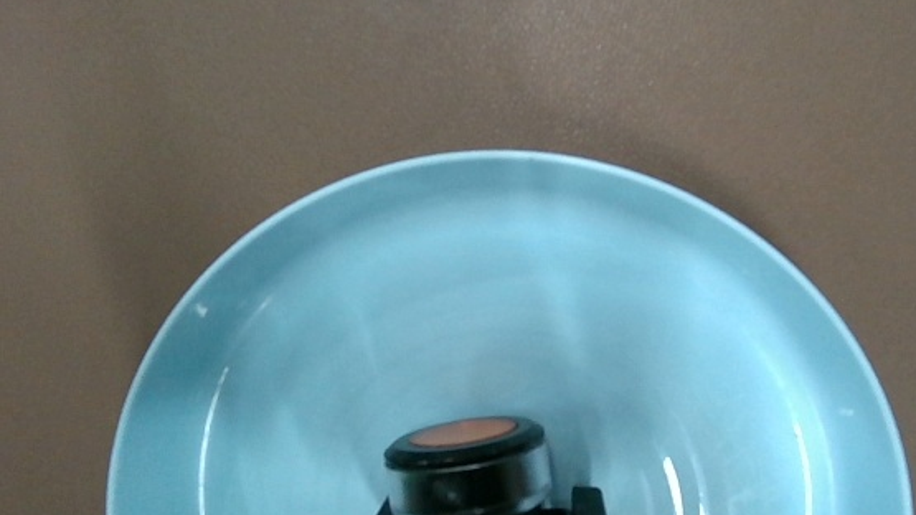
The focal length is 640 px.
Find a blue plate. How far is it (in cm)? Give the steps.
Pixel: (566, 292)
Opposite edges: (141, 368), (895, 424)
Size in pixels = sqrt((895 - 141)^2 + (424 - 368)^2) = 756 px
Actual size: about 16.6 cm
Depth = focal length * actual size / size in pixels = 640 * 16.6 / 756 = 14.1 cm
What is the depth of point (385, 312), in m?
0.15
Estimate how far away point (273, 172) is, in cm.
15.4
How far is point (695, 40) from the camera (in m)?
0.15
